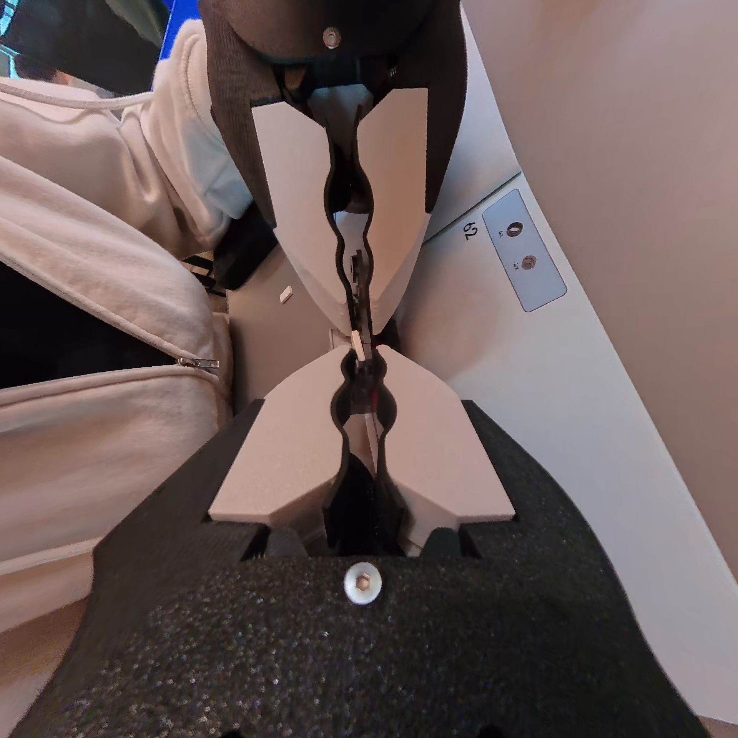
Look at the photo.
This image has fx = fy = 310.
(1) From the viewpoint of this shot, is the point at (86, 117) under 15 cm away?
Solution: No
(2) What's the depth to the point at (201, 141)?
Solution: About 23.3 cm
(3) Which one's nearer, the point at (344, 319) or the point at (72, 189)?
Solution: The point at (344, 319)
(4) I need the actual distance from the point at (201, 141) to the point at (72, 189), not the on-screen one.
Solution: About 12.4 cm
(5) Could you estimate how far the point at (211, 685) is from the camera?
Solution: About 4.0 cm
(6) Estimate, in the real 3D scene, the distance from the point at (195, 158) to the point at (211, 685).
Solution: About 31.4 cm
(7) So how far away from us is the point at (195, 158) in this picture?
Solution: About 24.5 cm
(8) Does the point at (322, 342) sit beyond the 60 cm mark from the camera?
Solution: No
